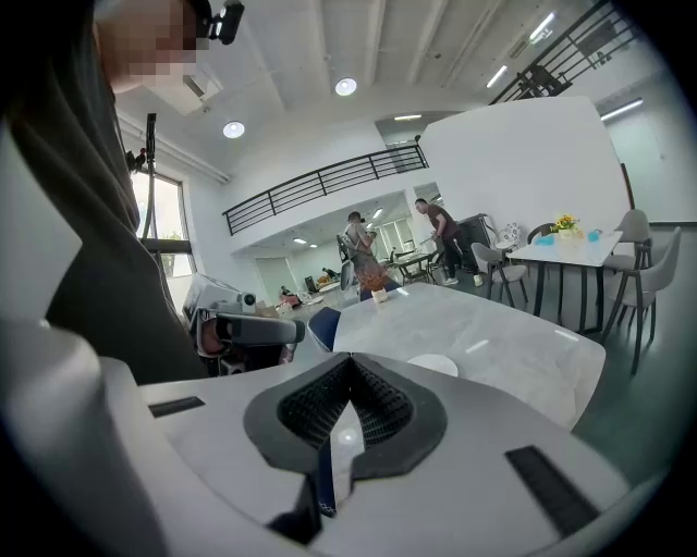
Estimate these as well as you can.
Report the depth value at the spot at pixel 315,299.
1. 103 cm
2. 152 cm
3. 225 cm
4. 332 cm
4. 332 cm
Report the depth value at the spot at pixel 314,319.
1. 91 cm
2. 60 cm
1. 91 cm
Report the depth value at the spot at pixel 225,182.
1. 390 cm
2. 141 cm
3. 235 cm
1. 390 cm
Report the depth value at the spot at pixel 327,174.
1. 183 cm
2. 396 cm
2. 396 cm
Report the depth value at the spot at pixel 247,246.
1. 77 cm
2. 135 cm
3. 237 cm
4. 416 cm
4. 416 cm
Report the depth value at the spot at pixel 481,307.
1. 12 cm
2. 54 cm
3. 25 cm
2. 54 cm
